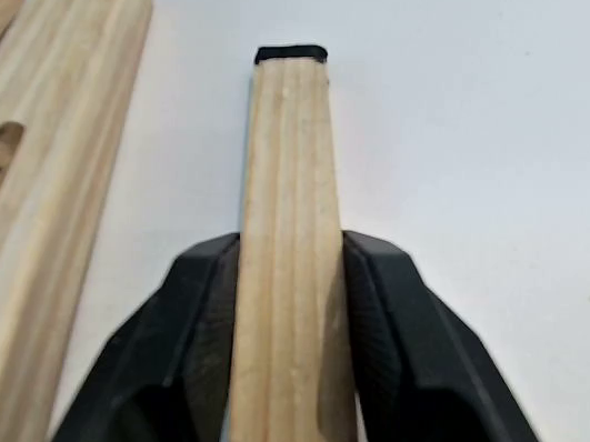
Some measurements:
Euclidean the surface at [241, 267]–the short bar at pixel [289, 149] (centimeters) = 4
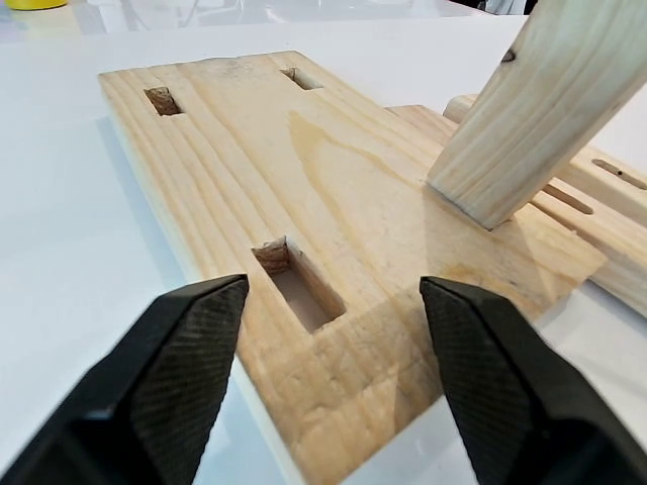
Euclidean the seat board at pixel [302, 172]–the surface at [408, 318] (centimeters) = 8
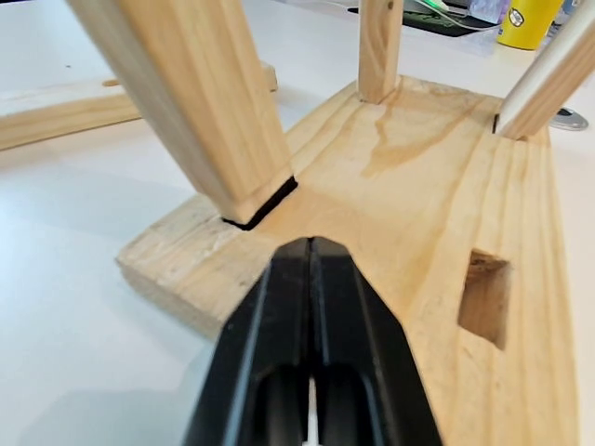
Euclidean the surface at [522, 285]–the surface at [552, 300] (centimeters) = 1
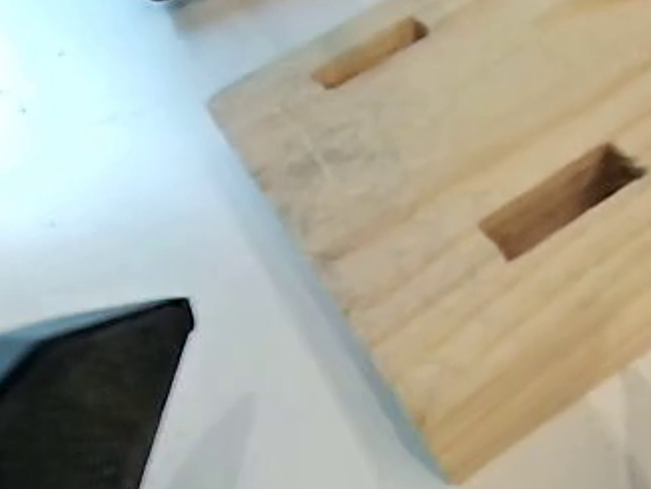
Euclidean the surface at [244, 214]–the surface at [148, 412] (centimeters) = 11
